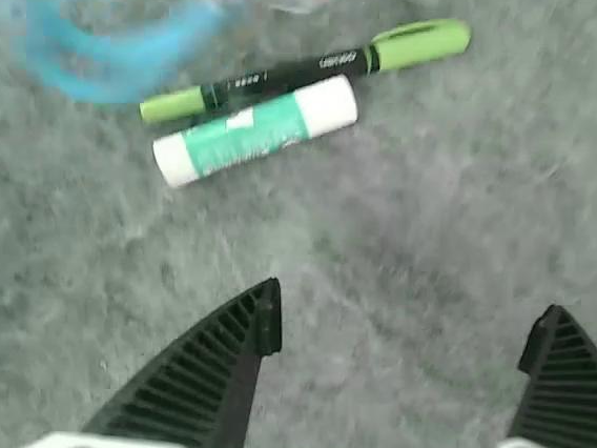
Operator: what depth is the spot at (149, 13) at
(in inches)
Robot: I'd say 8.1in.
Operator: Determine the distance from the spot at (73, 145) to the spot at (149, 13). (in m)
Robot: That's roughly 0.066m.
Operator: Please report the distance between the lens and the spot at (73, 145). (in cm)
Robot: 20.5cm.
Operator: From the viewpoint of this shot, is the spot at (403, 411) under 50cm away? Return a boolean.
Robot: true
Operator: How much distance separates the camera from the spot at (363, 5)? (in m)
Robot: Roughly 0.211m from the viewpoint.
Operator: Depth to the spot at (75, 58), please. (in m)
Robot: About 0.204m.
